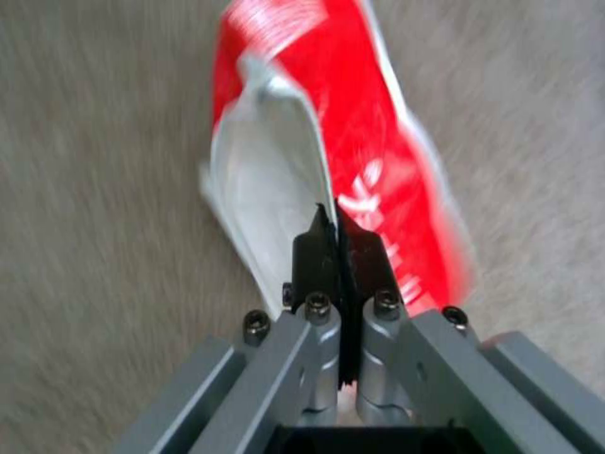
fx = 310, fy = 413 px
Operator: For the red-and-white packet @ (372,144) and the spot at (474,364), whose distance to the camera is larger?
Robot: The red-and-white packet @ (372,144)
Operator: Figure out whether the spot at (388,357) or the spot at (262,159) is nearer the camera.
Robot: The spot at (388,357)
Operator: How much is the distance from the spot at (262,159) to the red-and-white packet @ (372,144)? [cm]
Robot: 6.7 centimeters
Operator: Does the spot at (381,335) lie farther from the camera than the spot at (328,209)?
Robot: No
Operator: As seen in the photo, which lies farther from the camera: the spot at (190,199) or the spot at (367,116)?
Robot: The spot at (367,116)
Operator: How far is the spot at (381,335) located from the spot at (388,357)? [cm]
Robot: 0.6 centimeters
